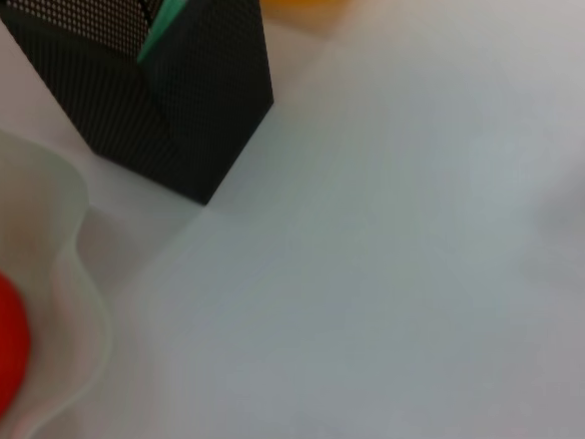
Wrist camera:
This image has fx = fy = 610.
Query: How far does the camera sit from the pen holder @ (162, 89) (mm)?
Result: 218 millimeters.
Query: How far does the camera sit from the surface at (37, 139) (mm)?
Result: 319 millimeters.
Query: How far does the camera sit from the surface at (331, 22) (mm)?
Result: 340 millimeters.
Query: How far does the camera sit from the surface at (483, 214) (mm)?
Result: 286 millimeters.
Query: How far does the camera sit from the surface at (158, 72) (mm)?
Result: 209 millimeters.
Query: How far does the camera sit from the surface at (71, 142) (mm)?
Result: 318 millimeters.
